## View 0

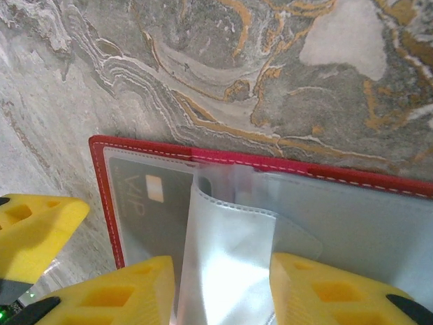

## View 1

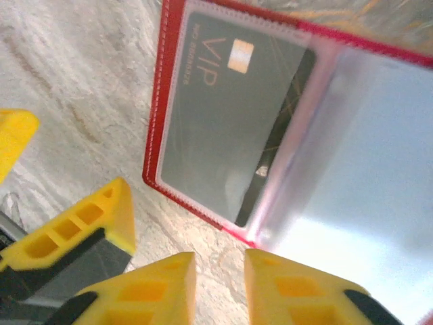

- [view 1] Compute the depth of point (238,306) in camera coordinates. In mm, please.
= 163
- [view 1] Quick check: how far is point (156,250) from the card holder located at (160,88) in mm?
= 112
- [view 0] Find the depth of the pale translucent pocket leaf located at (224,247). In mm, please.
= 103
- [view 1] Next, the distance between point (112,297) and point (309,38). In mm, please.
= 103
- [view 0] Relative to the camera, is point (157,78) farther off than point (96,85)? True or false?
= false
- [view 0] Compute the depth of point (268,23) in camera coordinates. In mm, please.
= 77
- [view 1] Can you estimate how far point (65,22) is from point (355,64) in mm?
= 162
